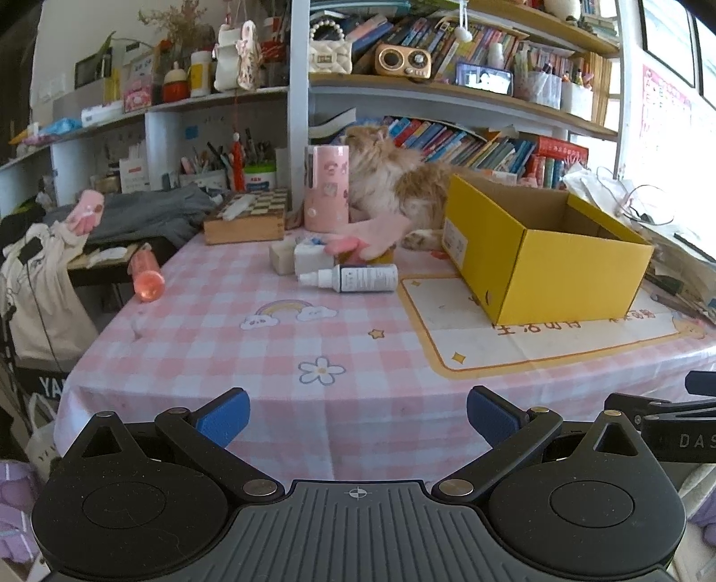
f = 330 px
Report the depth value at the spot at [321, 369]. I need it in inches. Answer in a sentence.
The distance from the camera to the spot at [321, 369] is 11.2 inches.
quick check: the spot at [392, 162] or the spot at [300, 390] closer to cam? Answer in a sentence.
From the camera's viewpoint, the closer of the spot at [392, 162] and the spot at [300, 390] is the spot at [300, 390].
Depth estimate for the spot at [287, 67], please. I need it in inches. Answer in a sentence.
The spot at [287, 67] appears at a camera distance of 25.0 inches.
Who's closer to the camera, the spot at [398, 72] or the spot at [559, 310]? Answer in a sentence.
From the camera's viewpoint, the closer of the spot at [398, 72] and the spot at [559, 310] is the spot at [559, 310].
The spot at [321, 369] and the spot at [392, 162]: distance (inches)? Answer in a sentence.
distance from the spot at [321, 369] to the spot at [392, 162] is roughly 20.0 inches
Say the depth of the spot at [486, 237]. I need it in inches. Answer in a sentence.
The range from the camera to the spot at [486, 237] is 14.4 inches.
